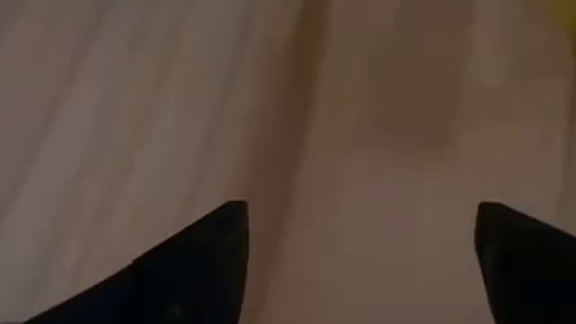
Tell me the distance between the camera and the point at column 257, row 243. Roughly 22.0 centimeters.
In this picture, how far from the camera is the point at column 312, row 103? The point at column 312, row 103 sits about 23.9 centimeters away.
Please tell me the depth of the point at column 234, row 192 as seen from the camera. I'd estimate 23.1 centimeters.
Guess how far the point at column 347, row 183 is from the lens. About 22.1 centimeters.
